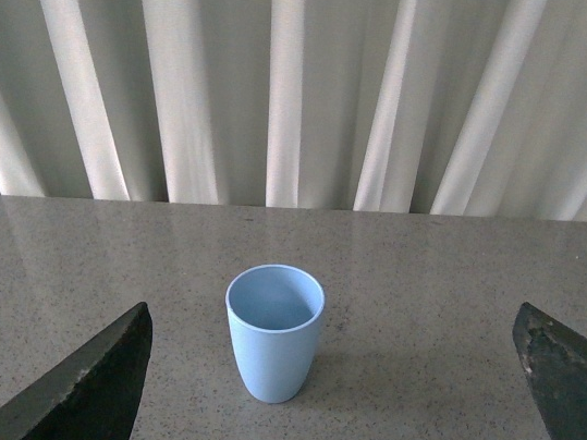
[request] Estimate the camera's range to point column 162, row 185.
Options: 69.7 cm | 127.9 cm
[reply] 69.7 cm
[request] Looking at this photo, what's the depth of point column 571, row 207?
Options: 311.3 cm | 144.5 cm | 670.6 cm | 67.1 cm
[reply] 67.1 cm
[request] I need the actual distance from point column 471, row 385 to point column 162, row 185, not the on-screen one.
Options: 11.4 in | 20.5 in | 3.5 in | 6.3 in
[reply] 20.5 in
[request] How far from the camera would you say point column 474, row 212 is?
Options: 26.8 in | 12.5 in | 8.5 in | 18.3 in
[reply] 26.8 in
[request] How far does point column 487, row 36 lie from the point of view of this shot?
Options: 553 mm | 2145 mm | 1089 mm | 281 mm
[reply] 553 mm
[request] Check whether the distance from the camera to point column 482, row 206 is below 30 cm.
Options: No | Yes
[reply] No
